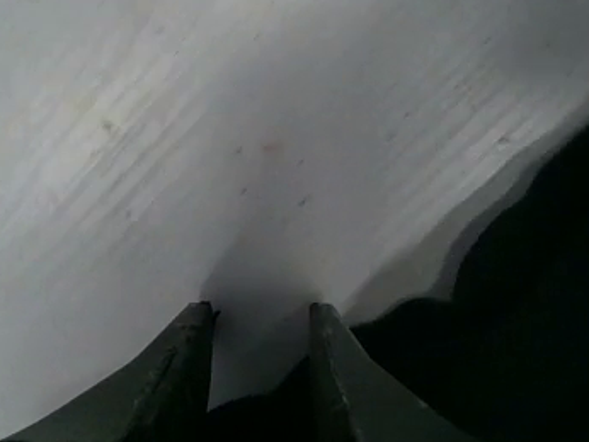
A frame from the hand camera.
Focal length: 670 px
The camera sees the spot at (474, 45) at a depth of 135mm.
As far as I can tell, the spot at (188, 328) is 122mm from the camera.
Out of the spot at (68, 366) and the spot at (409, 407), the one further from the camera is the spot at (68, 366).
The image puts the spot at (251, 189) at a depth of 144mm.
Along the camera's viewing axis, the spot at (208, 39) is 135mm out.
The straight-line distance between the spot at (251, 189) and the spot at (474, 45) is 56mm.
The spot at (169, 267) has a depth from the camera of 150mm.
